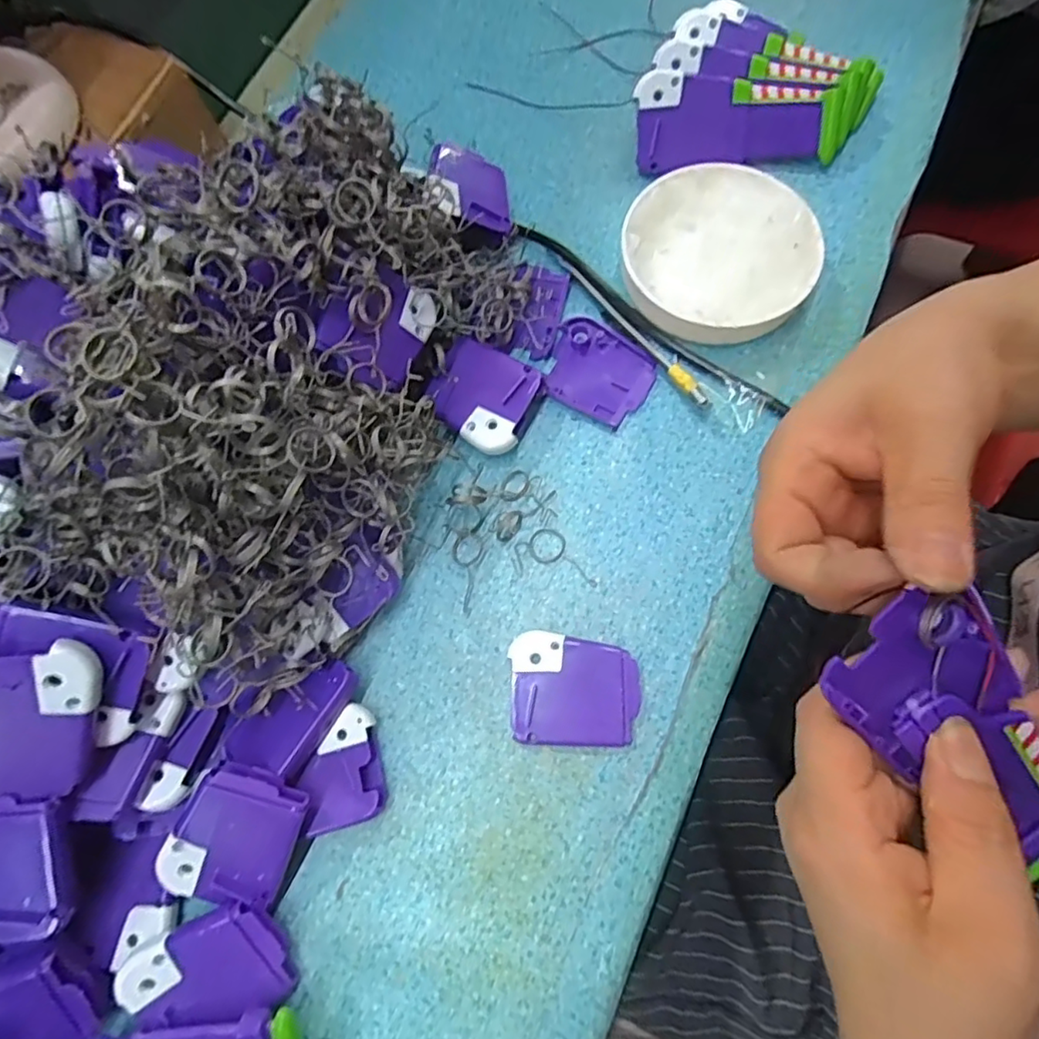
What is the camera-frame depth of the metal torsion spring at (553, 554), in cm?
31.8
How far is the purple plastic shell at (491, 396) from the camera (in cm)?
33.3
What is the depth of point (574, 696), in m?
0.292
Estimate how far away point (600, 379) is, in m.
0.338
